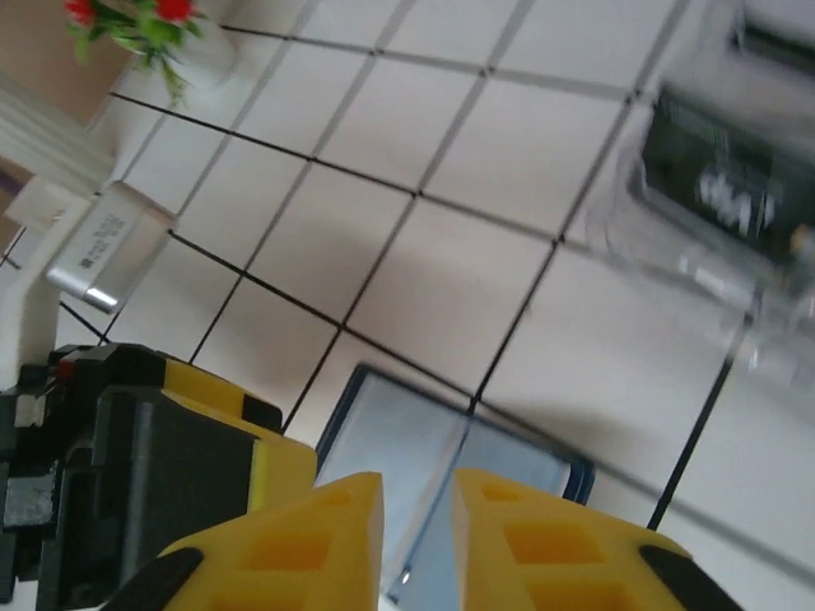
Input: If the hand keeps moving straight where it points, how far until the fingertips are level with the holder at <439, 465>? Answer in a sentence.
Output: Looking down the gripper's axis, the fingertips are behind the holder at <439, 465> by 13.0 cm.
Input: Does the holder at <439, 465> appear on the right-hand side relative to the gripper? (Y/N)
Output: Y
